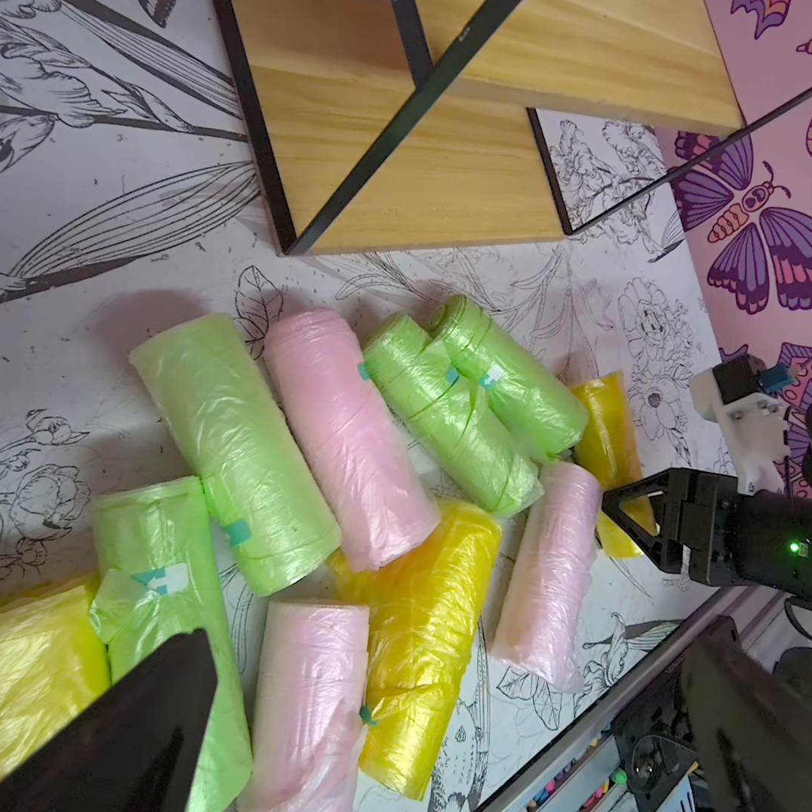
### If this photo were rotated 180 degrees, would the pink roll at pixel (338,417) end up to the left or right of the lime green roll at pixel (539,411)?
right

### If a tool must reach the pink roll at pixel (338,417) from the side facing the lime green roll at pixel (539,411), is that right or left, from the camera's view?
right

